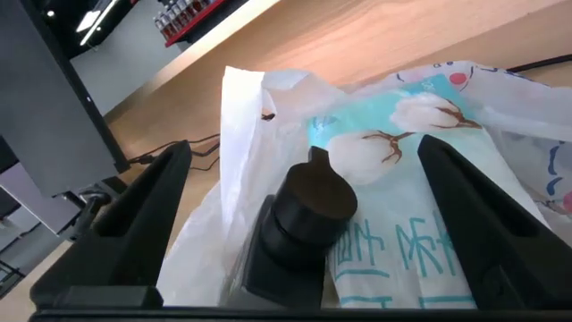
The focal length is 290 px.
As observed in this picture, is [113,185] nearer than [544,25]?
No

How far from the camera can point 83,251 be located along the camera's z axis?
0.228ft

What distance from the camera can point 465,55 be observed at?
1.136 ft

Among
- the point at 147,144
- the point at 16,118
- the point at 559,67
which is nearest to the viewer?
the point at 559,67

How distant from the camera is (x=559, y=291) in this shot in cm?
6.2

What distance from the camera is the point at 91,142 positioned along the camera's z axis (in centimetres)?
38.7

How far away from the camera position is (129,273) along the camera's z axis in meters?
0.072

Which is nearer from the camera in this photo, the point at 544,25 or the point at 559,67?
the point at 559,67

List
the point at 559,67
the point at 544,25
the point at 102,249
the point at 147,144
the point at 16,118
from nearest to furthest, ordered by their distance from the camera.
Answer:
the point at 102,249 < the point at 559,67 < the point at 544,25 < the point at 16,118 < the point at 147,144

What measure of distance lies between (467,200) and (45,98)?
1.718 feet

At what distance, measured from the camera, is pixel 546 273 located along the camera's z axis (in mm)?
66

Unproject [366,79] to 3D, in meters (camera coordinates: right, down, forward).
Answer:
(0.124, -0.124, 0.438)

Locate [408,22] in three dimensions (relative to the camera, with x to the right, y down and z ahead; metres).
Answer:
(0.159, -0.178, 0.370)

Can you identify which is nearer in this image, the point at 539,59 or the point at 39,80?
the point at 539,59

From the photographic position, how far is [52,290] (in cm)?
6.1

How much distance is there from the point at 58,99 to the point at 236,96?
321 mm

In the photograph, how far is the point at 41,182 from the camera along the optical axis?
63.6 centimetres

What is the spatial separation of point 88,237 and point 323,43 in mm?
412

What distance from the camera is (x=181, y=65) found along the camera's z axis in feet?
1.311

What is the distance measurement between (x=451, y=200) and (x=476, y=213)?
1.3 cm

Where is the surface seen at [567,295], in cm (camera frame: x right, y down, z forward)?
(5.9, 2.8, 6.1)

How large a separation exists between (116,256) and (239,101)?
15.3 cm

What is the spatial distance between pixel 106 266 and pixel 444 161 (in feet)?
0.357
